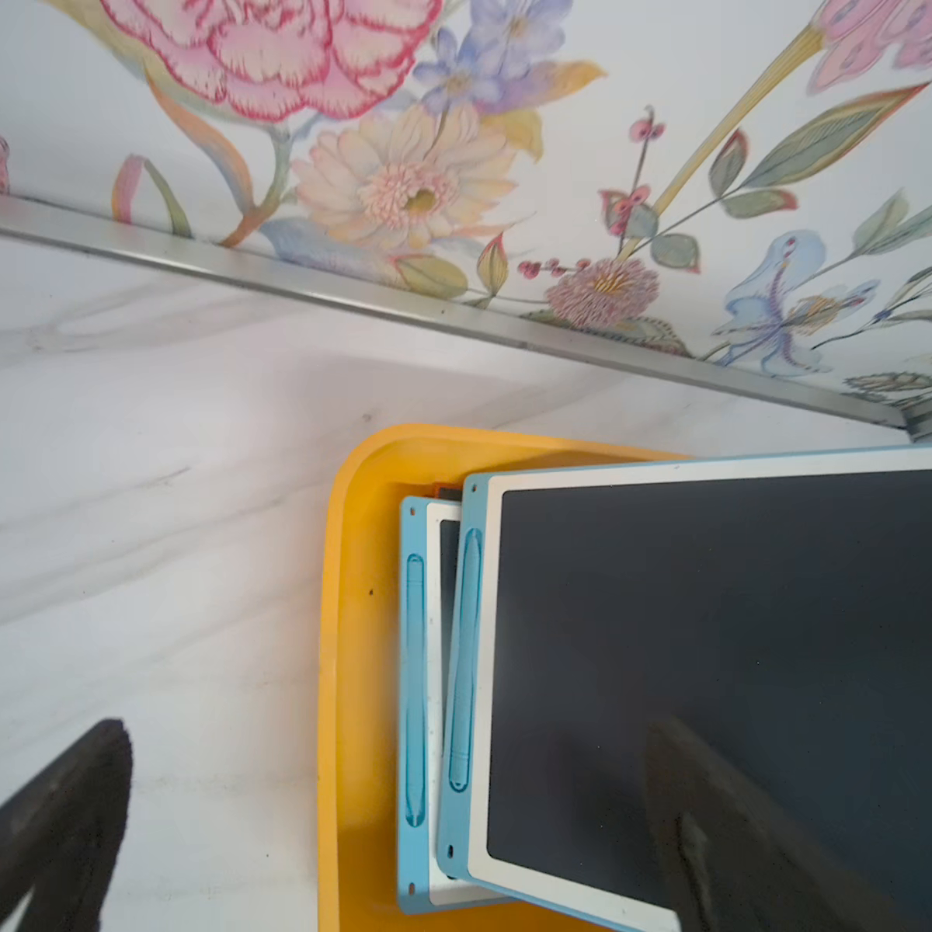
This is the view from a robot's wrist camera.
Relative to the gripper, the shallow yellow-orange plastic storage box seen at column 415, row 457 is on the right.
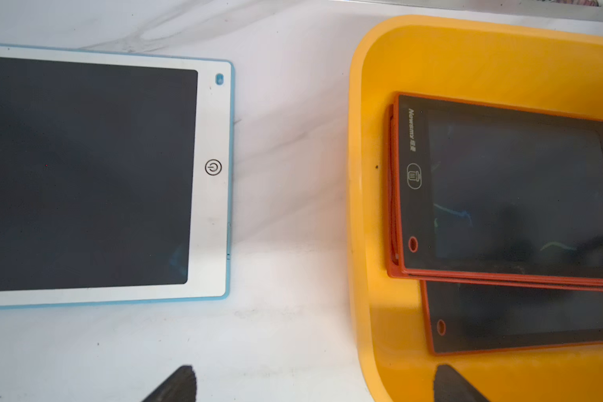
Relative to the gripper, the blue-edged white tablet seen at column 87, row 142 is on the left.
